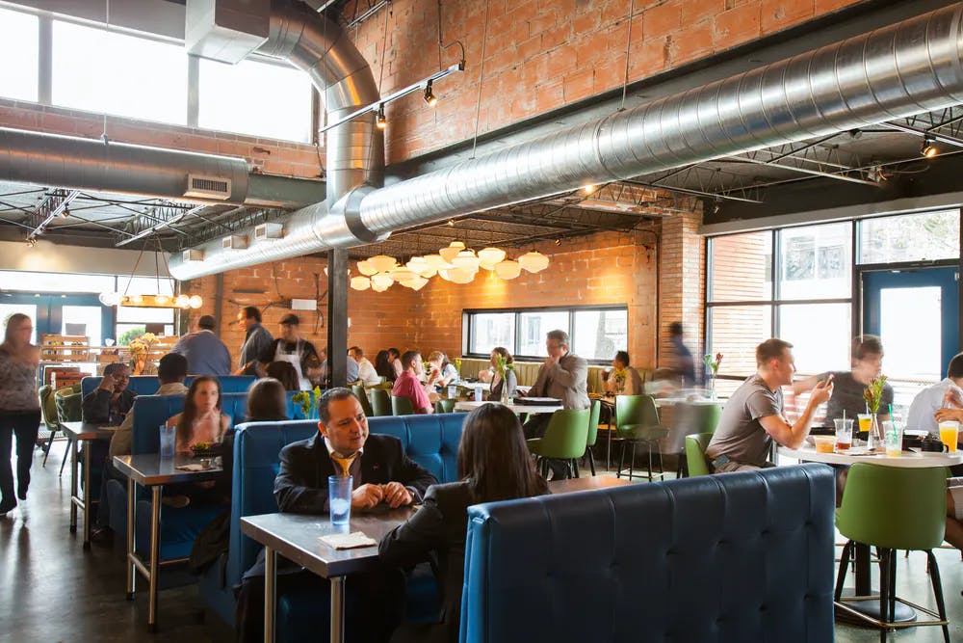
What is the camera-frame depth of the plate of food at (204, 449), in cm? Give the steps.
Opposite edges: (190, 450), (221, 450)
Actual size parallel to the image plane ≈ 16.3 cm
Size in the image = 221 - 190 = 31 px
Focal length ≈ 790 px
Depth = focal length · actual size / size in the image = 790 · 16.3 / 31 = 415.4 cm
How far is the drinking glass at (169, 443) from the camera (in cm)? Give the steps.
Opposite edges: (167, 423), (166, 459)
Actual size parallel to the image plane ≈ 19.1 cm
Size in the image = √((167 - 166)² + (459 - 423)²) = 36 px
Depth = focal length · actual size / size in the image = 790 · 19.1 / 36 = 419.1 cm
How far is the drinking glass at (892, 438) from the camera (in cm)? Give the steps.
Opposite edges: (892, 420), (892, 456)
Actual size parallel to the image plane ≈ 18.8 cm
Size in the image = 456 - 420 = 36 px
Depth = focal length · actual size / size in the image = 790 · 18.8 / 36 = 412.6 cm
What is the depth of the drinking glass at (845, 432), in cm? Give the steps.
Opposite edges: (844, 418), (844, 451)
Actual size parallel to the image plane ≈ 17.7 cm
Size in the image = 451 - 418 = 33 px
Depth = focal length · actual size / size in the image = 790 · 17.7 / 33 = 423.7 cm
